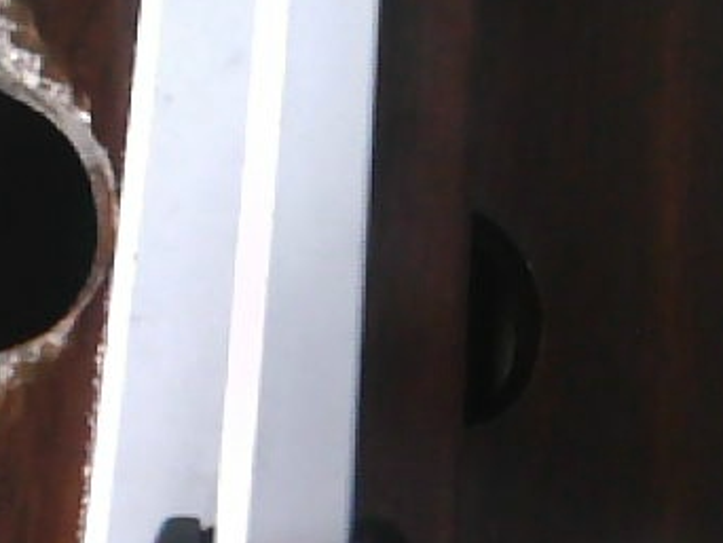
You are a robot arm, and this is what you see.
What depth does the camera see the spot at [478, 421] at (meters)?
The camera is 0.182 meters from the spot at [478, 421].
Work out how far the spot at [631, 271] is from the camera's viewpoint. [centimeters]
Somewhere near 20.3 centimeters.
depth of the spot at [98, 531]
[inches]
Close to 5.2 inches.
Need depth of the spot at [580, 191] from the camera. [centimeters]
20.1 centimeters.
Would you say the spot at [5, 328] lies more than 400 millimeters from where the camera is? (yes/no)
no
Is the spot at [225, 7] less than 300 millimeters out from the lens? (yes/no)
yes
